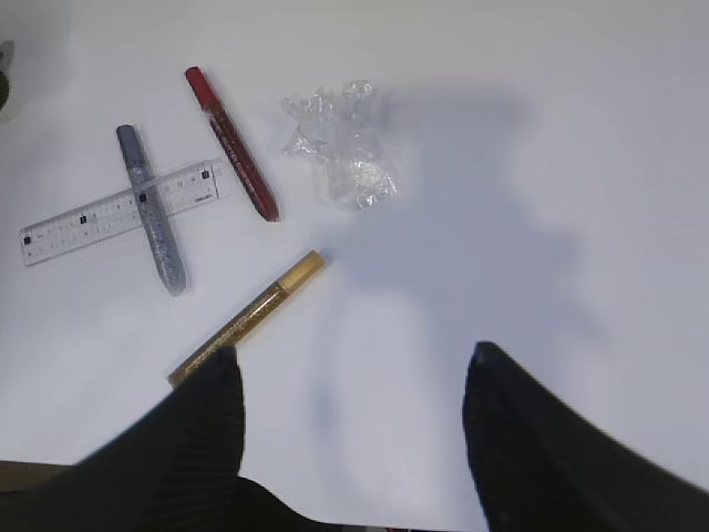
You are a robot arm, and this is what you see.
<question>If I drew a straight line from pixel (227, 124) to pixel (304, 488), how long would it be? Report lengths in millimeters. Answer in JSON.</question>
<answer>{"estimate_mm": 249}</answer>
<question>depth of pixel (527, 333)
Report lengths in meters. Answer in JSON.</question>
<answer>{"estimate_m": 0.346}</answer>
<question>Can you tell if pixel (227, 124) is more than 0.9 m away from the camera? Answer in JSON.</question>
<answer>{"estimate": false}</answer>
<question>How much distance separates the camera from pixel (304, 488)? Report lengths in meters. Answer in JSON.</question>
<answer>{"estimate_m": 0.349}</answer>
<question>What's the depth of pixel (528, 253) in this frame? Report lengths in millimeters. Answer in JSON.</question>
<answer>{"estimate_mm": 353}</answer>
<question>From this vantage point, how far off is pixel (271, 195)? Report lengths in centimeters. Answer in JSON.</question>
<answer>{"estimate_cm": 38.2}</answer>
